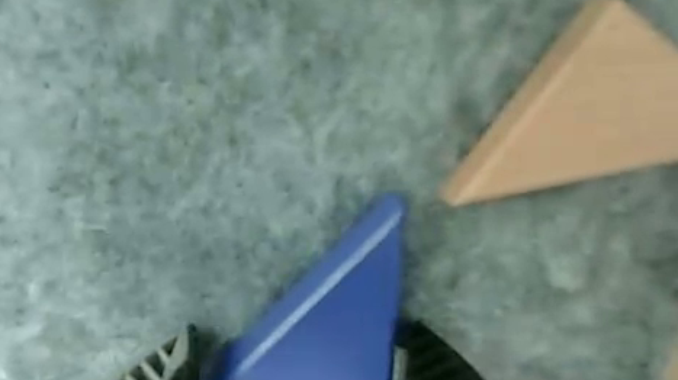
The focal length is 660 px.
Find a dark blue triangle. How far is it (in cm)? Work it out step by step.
Pixel: (317, 379)
Endpoints: (231, 343), (393, 355)
Size in the image = sqrt((393 - 231)^2 + (355 - 343)^2) = 162 px
Real size ≈ 2.9 cm
Distance from the camera = focal length * real size / size in the image = 660 * 2.9 / 162 = 11.8 cm
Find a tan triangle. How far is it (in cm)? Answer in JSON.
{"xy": [598, 105], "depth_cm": 9.5}
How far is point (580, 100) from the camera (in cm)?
9.5
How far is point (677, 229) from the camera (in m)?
0.109
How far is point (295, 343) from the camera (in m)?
0.111
